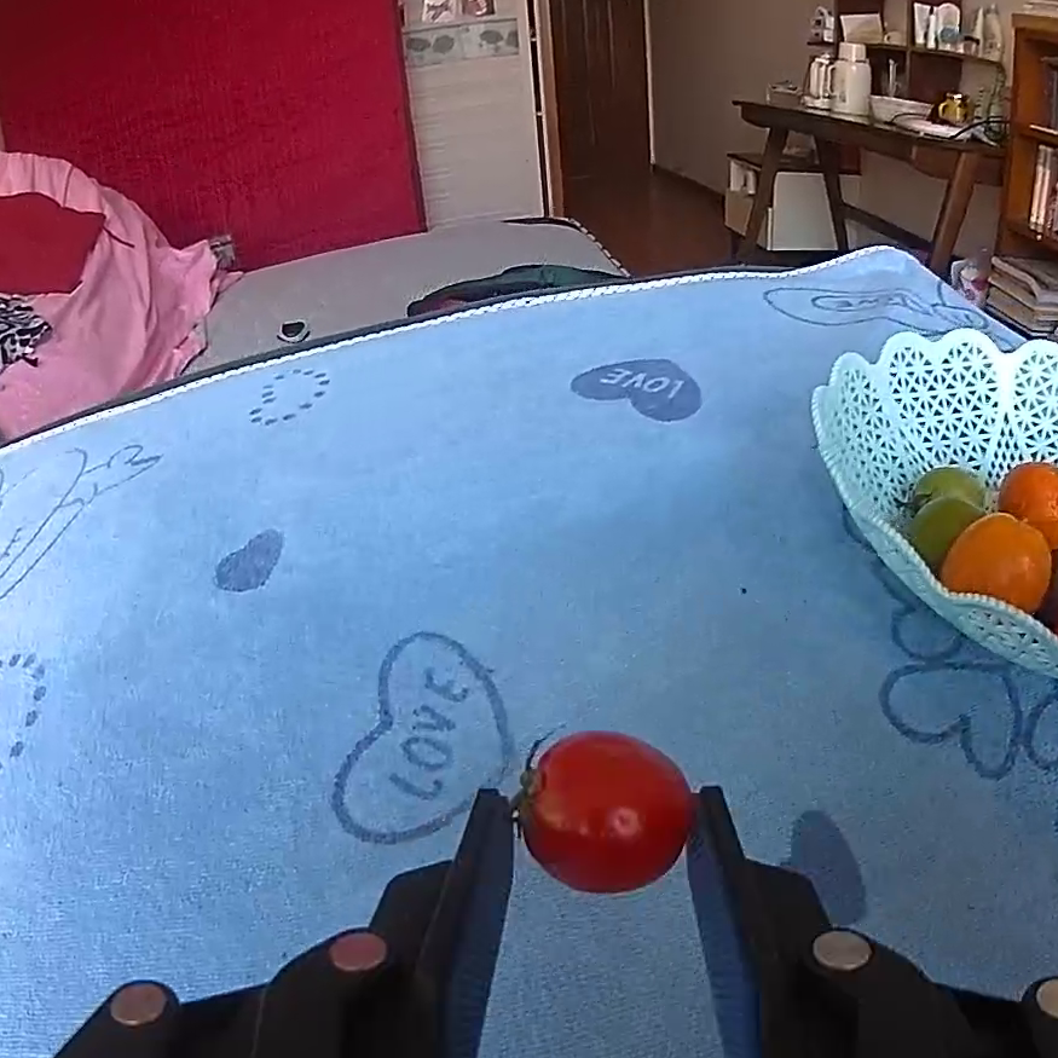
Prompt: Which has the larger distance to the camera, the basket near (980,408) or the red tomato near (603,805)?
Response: The basket.

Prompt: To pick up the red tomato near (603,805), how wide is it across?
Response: Approx. 1.1in.

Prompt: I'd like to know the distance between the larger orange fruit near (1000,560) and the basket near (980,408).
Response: Approx. 5.6in.

